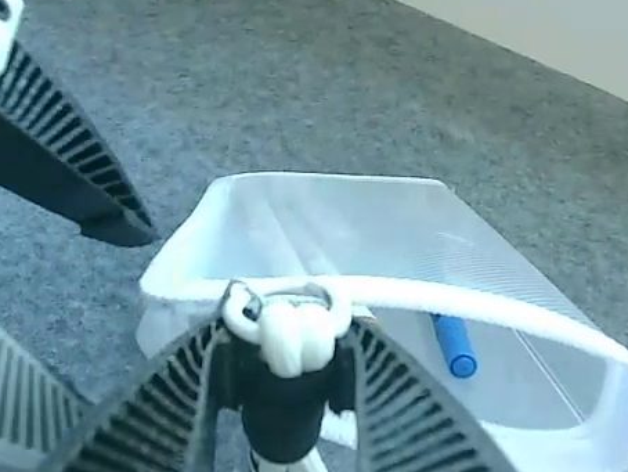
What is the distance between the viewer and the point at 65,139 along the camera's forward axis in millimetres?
144

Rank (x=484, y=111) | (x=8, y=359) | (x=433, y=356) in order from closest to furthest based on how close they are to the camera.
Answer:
(x=8, y=359)
(x=433, y=356)
(x=484, y=111)

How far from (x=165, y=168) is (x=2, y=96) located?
22.0cm

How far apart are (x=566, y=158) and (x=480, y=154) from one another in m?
0.059

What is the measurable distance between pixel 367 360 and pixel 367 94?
331 millimetres

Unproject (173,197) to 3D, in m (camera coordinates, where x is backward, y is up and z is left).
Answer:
(-0.335, 0.021, 0.075)

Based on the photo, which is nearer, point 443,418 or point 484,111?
point 443,418

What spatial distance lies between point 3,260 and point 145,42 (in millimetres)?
192

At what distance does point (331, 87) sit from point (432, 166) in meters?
0.091

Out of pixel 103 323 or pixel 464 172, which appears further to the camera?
pixel 464 172

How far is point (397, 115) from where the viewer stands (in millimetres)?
406

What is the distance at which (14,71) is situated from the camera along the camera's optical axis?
13.2 cm

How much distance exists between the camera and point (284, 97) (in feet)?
1.320

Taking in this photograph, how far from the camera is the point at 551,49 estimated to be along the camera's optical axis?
0.464m

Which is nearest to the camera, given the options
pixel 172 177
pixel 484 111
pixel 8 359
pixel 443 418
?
pixel 443 418

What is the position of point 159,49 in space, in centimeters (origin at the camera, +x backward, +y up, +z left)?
(-41.8, 12.6, 10.4)

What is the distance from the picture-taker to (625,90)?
45.4cm

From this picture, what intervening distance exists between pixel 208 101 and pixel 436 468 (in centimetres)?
33.6

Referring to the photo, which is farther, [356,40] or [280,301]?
[356,40]

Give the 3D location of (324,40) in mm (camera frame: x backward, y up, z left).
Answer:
(-451, 143, -8)

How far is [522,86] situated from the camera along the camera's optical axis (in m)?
0.449

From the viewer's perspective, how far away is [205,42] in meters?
0.430

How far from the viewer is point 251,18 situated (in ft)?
1.502
